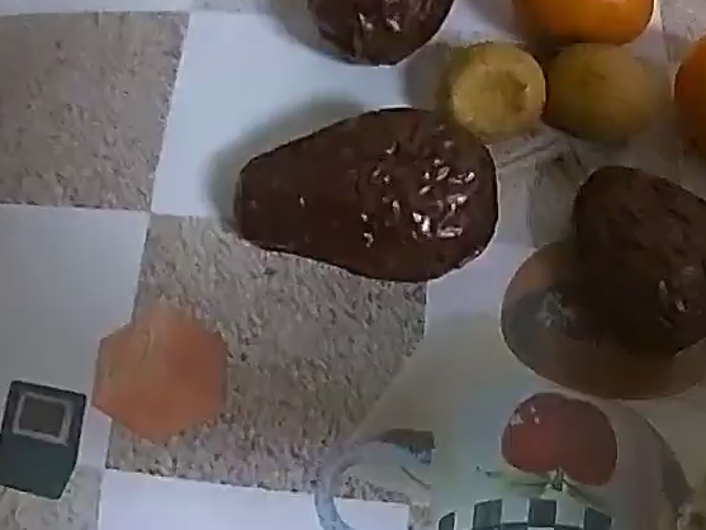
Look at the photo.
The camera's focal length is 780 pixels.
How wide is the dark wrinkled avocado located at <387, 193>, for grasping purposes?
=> Best guess: 3.4 centimeters.
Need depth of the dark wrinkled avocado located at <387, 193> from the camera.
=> Around 15.2 centimeters.
